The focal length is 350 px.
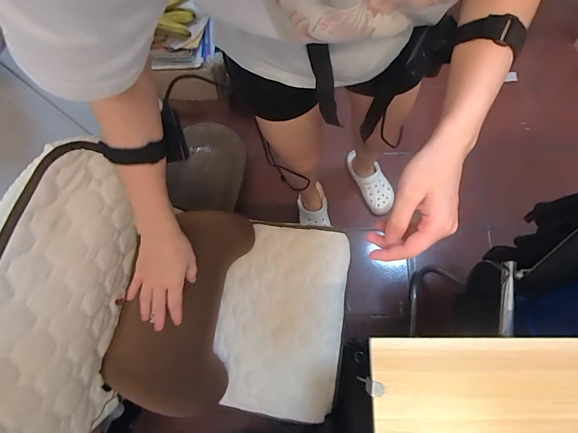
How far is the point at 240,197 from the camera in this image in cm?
131.6

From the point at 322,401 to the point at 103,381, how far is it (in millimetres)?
428

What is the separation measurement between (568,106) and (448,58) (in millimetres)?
1831

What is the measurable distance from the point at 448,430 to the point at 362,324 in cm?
74.5

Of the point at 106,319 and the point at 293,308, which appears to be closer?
the point at 106,319

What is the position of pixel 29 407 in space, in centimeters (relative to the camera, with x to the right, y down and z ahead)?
(-31.8, 23.5, 45.6)

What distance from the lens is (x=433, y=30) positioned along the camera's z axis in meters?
0.36

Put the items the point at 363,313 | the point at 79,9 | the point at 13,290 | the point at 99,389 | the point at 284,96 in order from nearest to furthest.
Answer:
the point at 79,9, the point at 13,290, the point at 99,389, the point at 363,313, the point at 284,96

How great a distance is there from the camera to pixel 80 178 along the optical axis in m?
0.51

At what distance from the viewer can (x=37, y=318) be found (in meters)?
0.47

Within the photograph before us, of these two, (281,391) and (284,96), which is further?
(284,96)

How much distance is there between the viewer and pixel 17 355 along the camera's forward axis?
1.485 feet

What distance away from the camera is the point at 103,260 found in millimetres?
551

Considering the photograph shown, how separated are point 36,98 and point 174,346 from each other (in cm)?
65.3

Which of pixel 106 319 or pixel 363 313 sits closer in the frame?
pixel 106 319

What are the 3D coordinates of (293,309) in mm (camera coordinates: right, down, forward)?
(13, 210, 798)

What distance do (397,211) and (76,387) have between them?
1.672ft

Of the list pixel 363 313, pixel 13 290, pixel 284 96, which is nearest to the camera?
pixel 13 290

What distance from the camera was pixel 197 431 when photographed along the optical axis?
111.5cm

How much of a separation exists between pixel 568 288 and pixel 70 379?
78.1cm

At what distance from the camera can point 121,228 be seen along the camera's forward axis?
1.901ft

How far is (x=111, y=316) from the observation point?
1.934ft

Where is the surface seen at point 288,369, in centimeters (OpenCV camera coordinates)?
(0.2, 33.1, 76.6)
